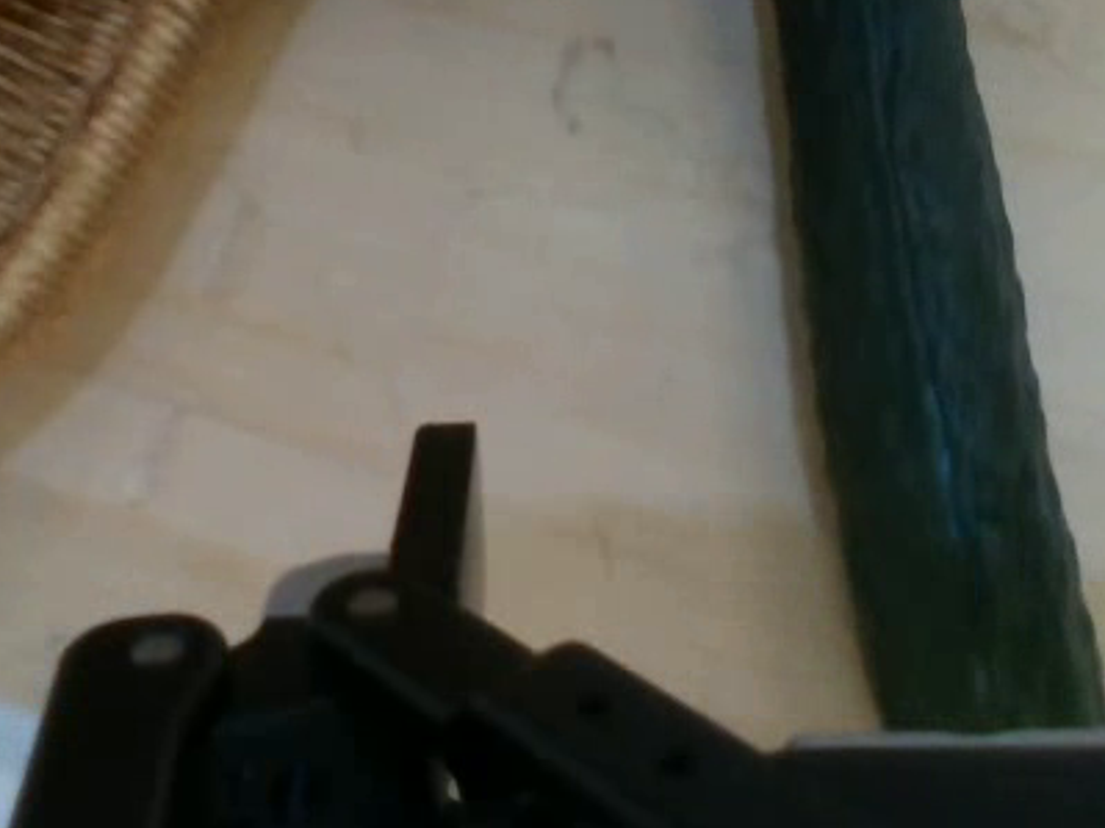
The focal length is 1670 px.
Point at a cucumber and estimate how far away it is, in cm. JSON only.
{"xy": [978, 641], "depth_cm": 29.0}
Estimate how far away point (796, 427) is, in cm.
33.8
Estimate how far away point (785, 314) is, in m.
0.343
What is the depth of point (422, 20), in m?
0.370
